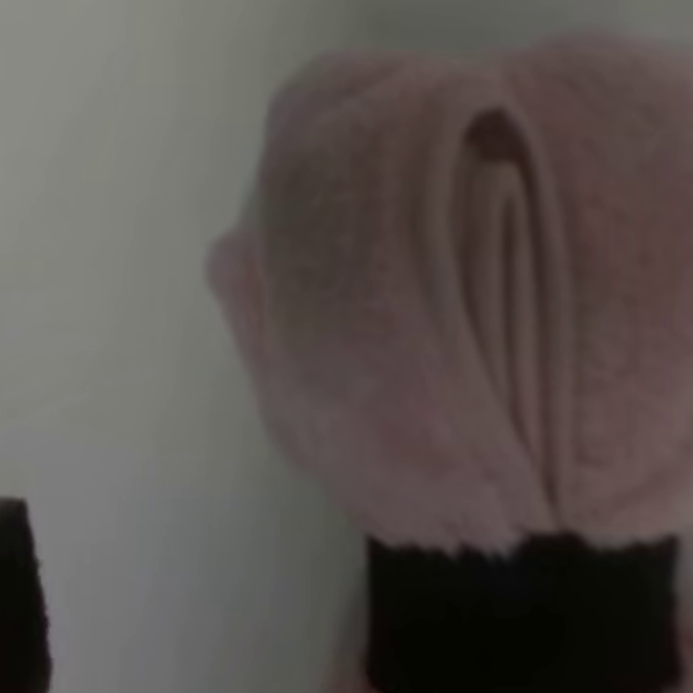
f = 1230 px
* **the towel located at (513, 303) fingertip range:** 3 inches.
